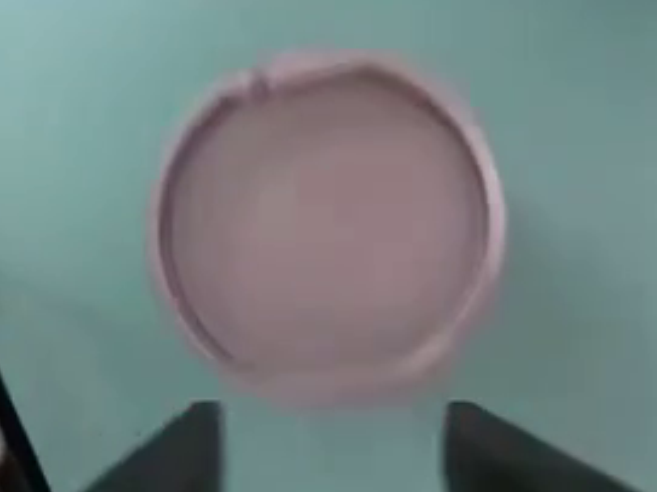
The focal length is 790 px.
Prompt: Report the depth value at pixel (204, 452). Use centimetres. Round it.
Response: 9 centimetres.

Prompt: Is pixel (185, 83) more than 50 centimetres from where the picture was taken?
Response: Nope.

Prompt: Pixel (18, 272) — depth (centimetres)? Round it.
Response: 23 centimetres.

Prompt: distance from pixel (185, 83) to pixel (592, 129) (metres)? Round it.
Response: 0.11 metres.

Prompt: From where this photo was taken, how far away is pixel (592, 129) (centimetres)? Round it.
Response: 21 centimetres.

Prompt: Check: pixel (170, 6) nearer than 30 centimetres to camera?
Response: Yep.

